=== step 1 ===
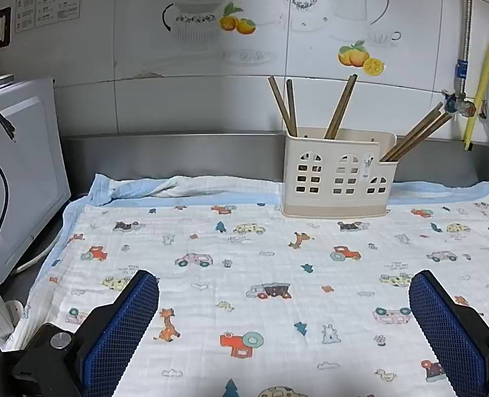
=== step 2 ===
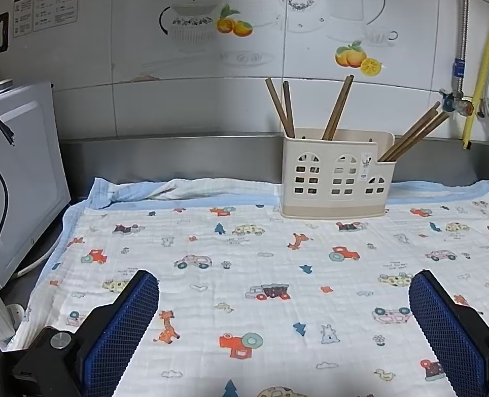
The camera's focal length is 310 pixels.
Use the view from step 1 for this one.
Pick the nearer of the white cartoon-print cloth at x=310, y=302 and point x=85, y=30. white cartoon-print cloth at x=310, y=302
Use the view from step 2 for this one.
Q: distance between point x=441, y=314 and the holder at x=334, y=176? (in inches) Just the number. 17
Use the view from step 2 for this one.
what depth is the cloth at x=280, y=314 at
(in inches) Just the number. 14
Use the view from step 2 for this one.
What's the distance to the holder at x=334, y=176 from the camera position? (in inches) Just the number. 19
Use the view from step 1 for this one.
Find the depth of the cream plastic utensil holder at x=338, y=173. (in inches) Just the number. 19
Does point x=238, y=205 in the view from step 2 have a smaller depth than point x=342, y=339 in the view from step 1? No.
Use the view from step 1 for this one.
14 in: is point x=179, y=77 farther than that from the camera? Yes.
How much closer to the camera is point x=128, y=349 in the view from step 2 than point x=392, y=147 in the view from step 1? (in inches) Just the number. 17
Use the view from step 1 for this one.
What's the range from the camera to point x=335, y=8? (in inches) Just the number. 19
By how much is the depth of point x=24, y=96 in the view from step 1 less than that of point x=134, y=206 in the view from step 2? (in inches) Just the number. 7
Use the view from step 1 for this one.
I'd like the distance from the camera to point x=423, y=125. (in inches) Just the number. 16
